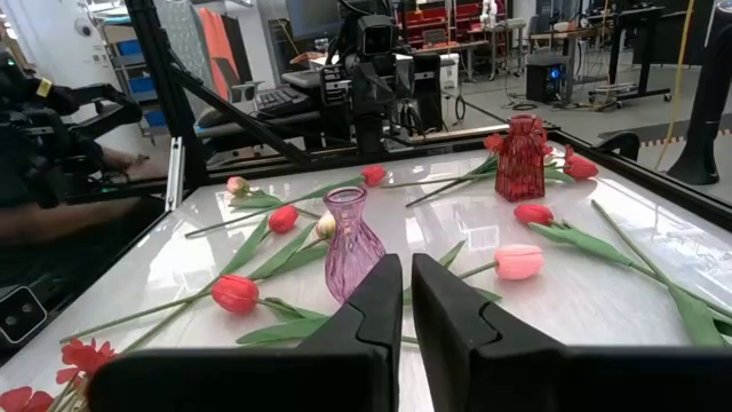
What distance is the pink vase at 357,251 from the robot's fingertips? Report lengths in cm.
21.3
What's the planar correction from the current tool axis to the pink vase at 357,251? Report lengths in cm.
left 2.3; down 9.2
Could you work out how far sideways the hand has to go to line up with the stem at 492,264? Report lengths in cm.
right 10.7
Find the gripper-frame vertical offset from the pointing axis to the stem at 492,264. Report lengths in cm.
down 12.2
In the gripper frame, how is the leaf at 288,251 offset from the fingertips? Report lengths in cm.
left 10.8; down 14.5; forward 29.4
